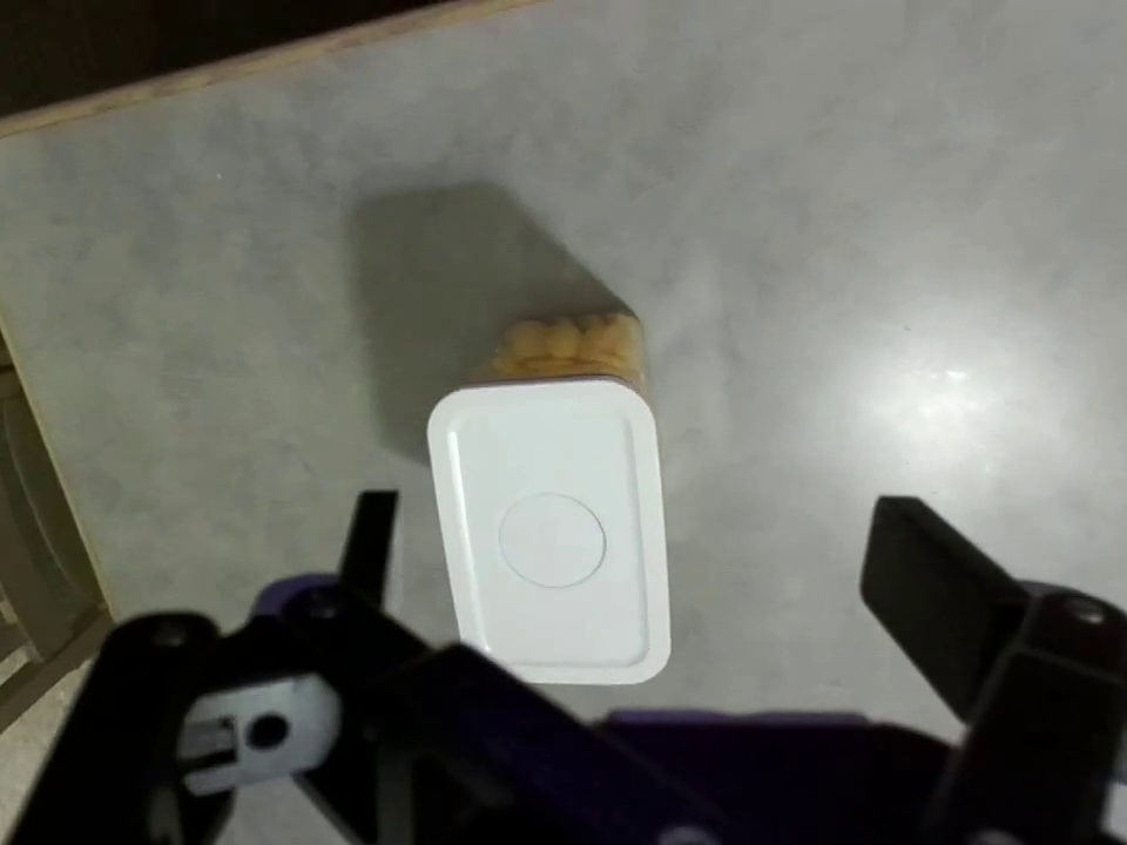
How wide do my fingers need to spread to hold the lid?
roughly 0.106 metres
